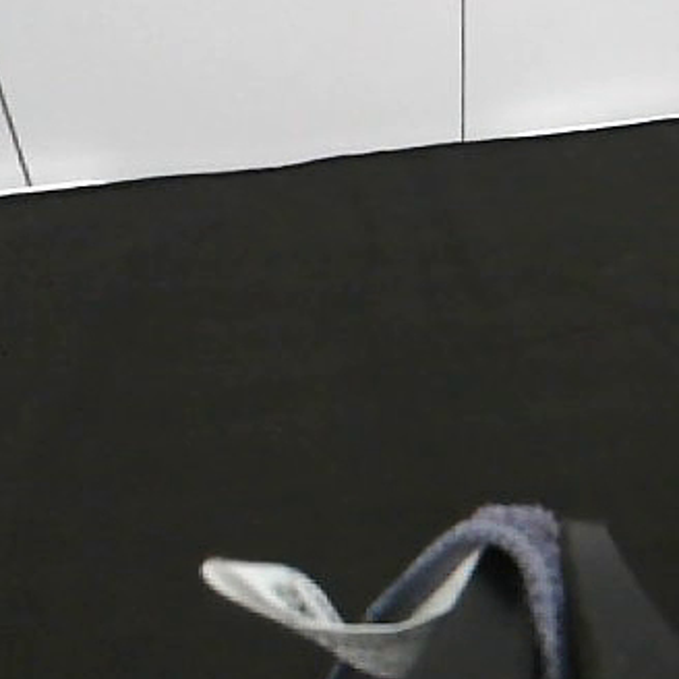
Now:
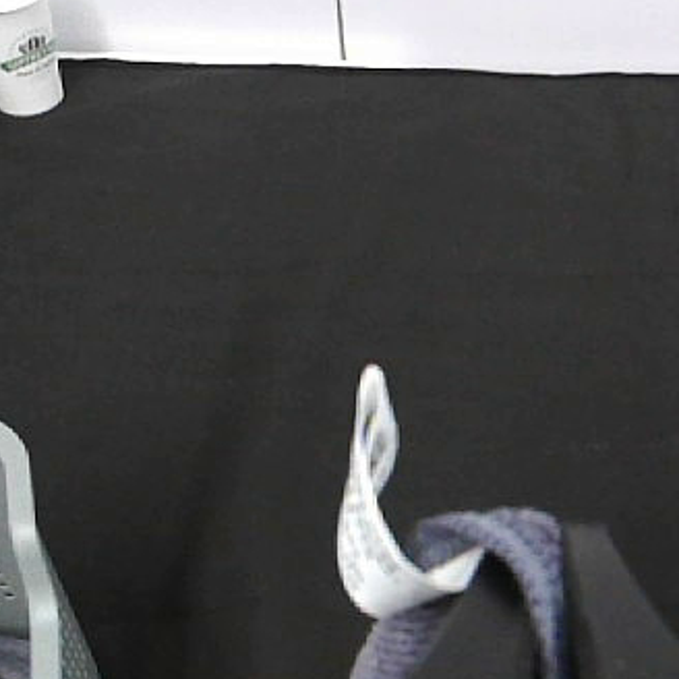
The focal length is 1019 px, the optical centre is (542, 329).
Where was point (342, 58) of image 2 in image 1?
[27, 183]
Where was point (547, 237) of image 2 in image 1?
[292, 339]
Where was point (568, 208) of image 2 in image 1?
[311, 304]
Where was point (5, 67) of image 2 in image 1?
out of view
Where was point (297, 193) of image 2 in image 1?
out of view
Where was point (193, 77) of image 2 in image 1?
out of view
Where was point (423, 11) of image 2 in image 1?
[113, 120]
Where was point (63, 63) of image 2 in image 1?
out of view
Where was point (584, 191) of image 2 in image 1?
[327, 283]
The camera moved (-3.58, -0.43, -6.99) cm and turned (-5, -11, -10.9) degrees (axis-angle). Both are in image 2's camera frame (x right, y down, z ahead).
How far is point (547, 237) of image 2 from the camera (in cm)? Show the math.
Same point in image 1: (292, 339)
Lens distortion: small
With the camera's turn undone = (292, 339) rotated by (5, 11, 10.9) degrees = (502, 223)
Disparity in x = 502 - 547 = -45 px
Pixels from centre = 502 - 542 = -40 px
Depth = (focal length * move right - pixels from centre * move ahead) / disparity = (1019 * (-3.58) - (-40) * (-6.99)) / (-45) = (-3648.02 - 279.6) / (-45) = -3927.62 / (-45) = 87.3 cm
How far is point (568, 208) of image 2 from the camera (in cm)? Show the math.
Same point in image 1: (311, 304)
Lens distortion: small
With the camera's turn undone = (311, 304) rotated by (5, 11, 10.9) degrees = (526, 192)
Disparity in x = 526 - 568 = -42 px
Pixels from centre = 526 - 542 = -16 px
Depth = (focal length * move right - pixels from centre * move ahead) / disparity = (1019 * (-3.58) - (-16) * (-6.99)) / (-42) = (-3648.02 - 111.84) / (-42) = -3759.86 / (-42) = 89.5 cm
